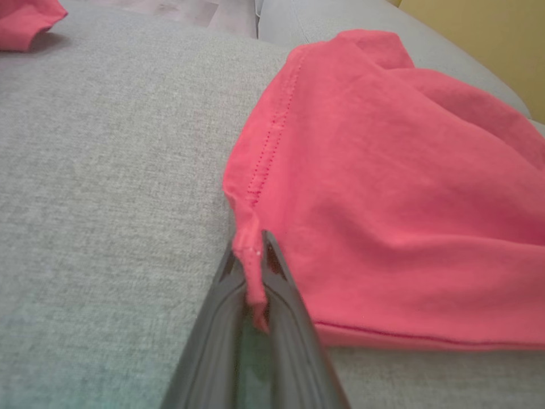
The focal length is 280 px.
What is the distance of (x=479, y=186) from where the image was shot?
0.12m

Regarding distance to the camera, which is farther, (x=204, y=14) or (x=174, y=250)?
(x=204, y=14)

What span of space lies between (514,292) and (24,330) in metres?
0.17

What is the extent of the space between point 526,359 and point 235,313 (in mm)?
125

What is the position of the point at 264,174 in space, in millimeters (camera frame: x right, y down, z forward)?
(-3, -13, 122)

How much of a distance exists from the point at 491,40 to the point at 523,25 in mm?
89

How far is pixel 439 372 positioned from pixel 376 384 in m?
0.03

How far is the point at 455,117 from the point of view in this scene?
0.14 metres

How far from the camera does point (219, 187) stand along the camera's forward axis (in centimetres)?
12.3

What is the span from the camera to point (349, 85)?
0.442 feet

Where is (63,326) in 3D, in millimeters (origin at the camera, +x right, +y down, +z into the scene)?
(-61, 36, 74)

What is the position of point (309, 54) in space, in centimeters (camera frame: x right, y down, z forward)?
(2.0, -7.9, 15.2)

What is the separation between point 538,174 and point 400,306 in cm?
10.4

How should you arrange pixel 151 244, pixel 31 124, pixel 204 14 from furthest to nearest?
pixel 204 14
pixel 31 124
pixel 151 244

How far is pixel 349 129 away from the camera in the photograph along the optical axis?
0.12 metres

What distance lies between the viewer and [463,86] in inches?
6.95

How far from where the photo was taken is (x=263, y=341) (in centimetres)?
8.7

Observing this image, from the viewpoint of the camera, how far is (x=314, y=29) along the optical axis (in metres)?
0.57

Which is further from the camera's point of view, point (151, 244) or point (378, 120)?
point (378, 120)

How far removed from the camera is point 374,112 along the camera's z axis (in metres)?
0.13

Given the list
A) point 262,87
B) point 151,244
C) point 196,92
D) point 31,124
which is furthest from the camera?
point 262,87

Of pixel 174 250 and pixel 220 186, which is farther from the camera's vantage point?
pixel 220 186

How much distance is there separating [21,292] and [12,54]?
0.16 meters
